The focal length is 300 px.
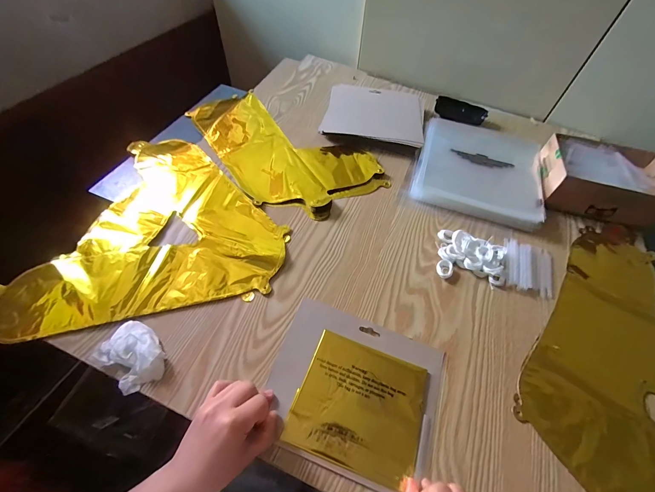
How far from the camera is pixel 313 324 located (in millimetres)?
394

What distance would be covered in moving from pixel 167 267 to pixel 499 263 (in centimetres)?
48.5

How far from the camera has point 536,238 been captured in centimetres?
50.4

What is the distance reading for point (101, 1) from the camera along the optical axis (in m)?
0.82

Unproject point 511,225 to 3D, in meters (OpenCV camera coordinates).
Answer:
(0.308, -0.035, 0.510)

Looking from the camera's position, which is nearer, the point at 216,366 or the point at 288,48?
the point at 216,366

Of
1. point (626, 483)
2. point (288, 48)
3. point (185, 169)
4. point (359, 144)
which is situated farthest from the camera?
point (288, 48)

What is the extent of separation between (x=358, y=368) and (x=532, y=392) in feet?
0.70

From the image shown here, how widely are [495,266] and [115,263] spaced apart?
0.55 m

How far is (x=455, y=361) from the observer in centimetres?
38.2

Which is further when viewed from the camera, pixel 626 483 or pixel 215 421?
pixel 626 483

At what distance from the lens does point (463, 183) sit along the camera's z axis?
1.781 feet

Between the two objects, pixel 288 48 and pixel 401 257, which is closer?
pixel 401 257

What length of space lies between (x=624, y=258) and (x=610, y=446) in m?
0.30

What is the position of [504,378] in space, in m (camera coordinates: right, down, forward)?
(0.218, 0.163, 0.374)

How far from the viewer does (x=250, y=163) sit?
22.37 inches

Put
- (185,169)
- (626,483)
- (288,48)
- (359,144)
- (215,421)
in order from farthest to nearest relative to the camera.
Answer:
(288,48)
(359,144)
(185,169)
(626,483)
(215,421)

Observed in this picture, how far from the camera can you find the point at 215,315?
0.40 m

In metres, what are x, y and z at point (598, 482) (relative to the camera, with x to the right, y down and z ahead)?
(0.290, 0.252, 0.324)

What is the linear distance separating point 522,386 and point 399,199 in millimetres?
324

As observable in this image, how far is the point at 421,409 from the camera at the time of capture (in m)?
0.34

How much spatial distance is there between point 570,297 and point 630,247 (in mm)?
180

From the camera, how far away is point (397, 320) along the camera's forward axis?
409 millimetres
